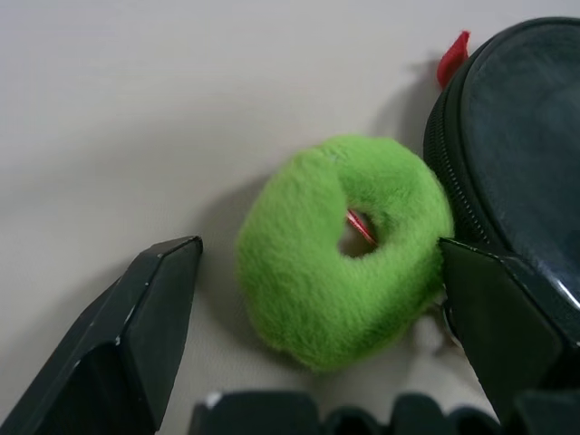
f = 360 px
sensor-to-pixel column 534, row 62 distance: 13.9 cm
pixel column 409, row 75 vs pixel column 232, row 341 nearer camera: pixel column 232, row 341
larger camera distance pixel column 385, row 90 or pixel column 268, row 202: pixel column 385, row 90
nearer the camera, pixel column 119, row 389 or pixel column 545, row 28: pixel column 119, row 389
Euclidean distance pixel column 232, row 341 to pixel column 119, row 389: 3.6 cm
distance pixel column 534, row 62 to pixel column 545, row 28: 1.8 cm
